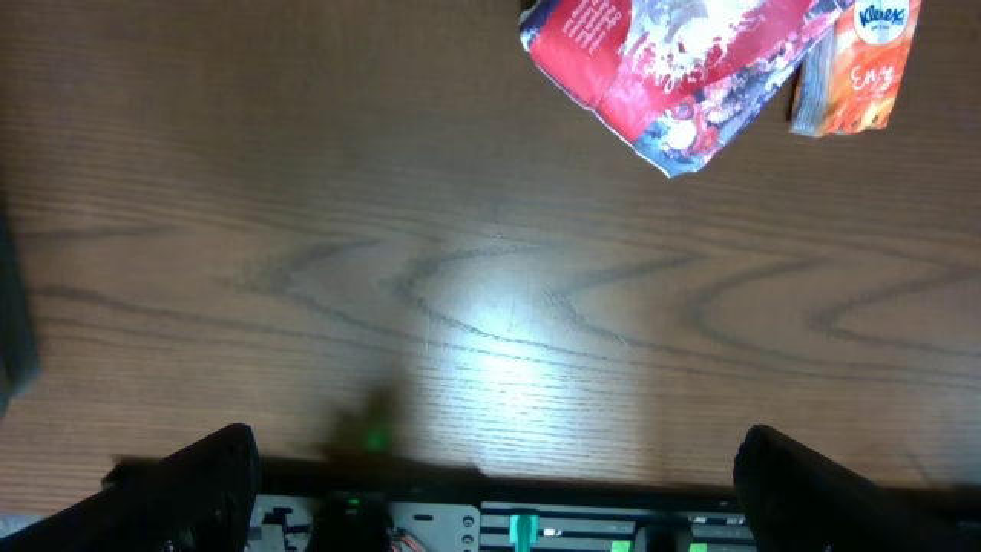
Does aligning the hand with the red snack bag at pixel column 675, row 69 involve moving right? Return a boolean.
True
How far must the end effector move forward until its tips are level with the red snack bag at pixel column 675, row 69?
0.199 meters.
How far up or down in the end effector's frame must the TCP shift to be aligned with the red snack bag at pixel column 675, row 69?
0.056 meters up.
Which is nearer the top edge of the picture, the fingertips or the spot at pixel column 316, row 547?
The fingertips.
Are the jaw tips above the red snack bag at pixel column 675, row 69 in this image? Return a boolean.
False.
